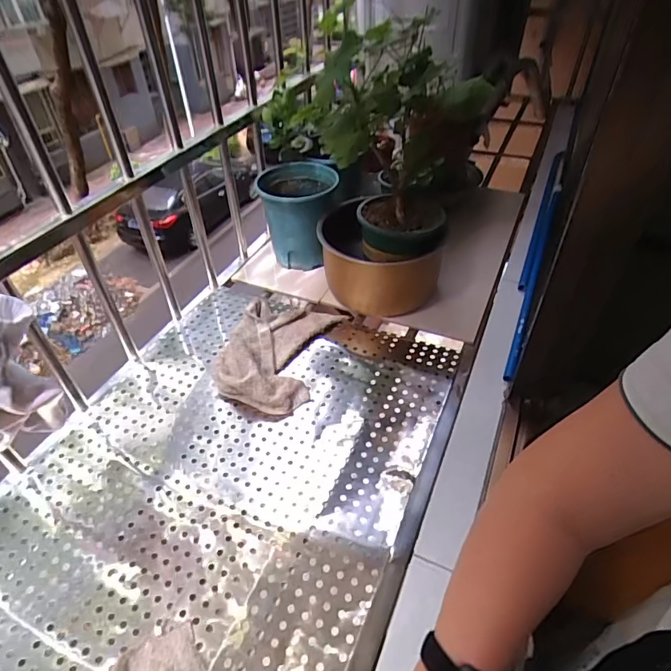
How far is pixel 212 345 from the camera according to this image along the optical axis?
804 mm

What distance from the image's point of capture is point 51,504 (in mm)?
614

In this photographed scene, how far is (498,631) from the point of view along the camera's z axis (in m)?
0.34

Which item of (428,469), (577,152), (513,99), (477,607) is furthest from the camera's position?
(513,99)

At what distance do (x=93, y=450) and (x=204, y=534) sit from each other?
224 mm

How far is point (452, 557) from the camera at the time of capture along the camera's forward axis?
1.811 feet

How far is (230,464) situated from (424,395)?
309 mm

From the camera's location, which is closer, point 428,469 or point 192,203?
point 428,469

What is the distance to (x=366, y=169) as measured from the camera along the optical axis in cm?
110.7

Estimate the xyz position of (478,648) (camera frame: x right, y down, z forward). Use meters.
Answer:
(0.106, 0.233, 0.345)

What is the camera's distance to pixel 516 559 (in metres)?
0.35

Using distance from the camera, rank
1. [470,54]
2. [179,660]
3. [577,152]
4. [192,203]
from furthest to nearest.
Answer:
[577,152] → [470,54] → [192,203] → [179,660]

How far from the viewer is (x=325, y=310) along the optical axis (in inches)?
34.99

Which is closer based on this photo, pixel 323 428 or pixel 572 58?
pixel 323 428

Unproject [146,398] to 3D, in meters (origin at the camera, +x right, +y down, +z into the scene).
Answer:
(-0.298, 0.099, 0.733)

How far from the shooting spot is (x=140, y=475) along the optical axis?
64.3cm

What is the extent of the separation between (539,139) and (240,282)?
3.999 ft

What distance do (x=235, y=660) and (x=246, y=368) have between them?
1.183 feet

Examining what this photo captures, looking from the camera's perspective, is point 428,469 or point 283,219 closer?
point 428,469

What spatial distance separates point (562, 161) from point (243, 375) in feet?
3.66

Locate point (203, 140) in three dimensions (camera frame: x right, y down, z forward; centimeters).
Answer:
(-22.5, -33.3, 79.2)

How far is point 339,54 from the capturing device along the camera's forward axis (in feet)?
1.84

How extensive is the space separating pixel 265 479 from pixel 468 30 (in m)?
1.08
